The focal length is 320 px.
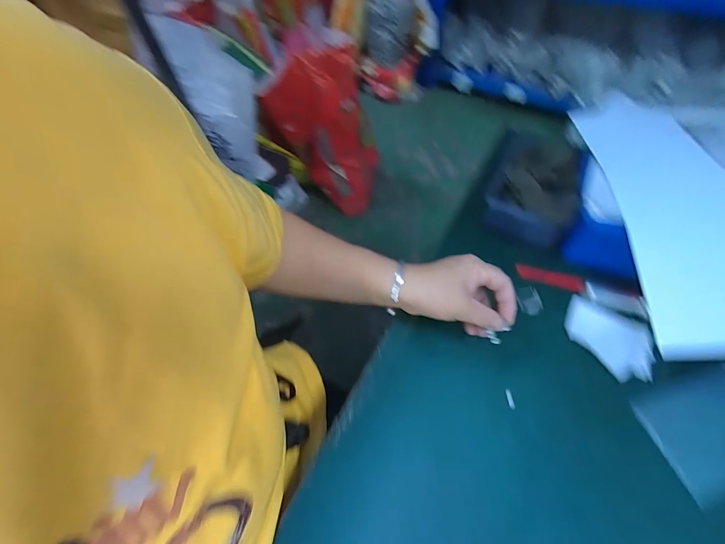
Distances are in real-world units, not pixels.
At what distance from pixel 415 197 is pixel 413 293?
113.7 centimetres

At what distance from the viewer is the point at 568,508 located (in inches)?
11.66

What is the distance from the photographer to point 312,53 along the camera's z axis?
3.566 feet

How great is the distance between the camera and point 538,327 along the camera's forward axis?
36.0 cm

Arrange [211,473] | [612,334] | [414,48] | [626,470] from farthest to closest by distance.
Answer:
[414,48]
[612,334]
[626,470]
[211,473]

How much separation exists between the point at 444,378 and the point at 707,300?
0.25 m

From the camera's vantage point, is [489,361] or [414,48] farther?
[414,48]

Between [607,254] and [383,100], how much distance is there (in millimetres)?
2160

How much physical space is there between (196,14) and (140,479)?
160.8 cm

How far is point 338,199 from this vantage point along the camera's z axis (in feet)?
4.84

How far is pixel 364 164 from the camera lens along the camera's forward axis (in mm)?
1363

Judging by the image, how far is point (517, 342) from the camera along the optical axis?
34.8 cm

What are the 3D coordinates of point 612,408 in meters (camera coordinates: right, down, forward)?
(0.244, 0.133, 0.315)

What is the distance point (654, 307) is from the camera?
1.003 feet

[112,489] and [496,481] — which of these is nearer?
[112,489]

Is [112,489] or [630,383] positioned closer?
[112,489]

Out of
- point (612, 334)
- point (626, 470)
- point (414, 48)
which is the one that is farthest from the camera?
point (414, 48)

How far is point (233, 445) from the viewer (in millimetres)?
173

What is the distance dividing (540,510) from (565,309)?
20.2 centimetres

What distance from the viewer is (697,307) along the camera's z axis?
0.29m

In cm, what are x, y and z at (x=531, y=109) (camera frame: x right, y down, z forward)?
(89.7, -86.2, 171.5)

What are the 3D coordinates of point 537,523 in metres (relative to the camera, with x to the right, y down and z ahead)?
(0.160, 0.231, 0.298)

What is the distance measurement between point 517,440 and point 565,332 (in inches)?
4.98
